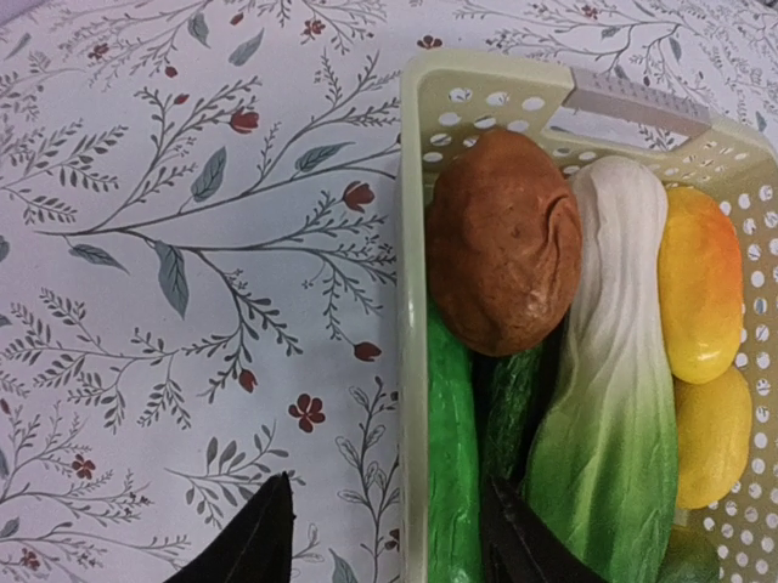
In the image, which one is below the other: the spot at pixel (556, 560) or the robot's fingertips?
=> the spot at pixel (556, 560)
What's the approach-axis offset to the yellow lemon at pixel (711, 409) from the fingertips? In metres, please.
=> 0.047 m
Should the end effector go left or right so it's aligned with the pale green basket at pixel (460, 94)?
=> right
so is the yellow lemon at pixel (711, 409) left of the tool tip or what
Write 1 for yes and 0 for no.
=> 0
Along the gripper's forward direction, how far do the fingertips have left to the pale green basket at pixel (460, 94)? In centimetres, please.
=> 8.5 cm
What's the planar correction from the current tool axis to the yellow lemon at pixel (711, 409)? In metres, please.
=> right: 0.154 m / down: 0.029 m
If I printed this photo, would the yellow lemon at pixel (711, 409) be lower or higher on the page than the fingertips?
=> higher
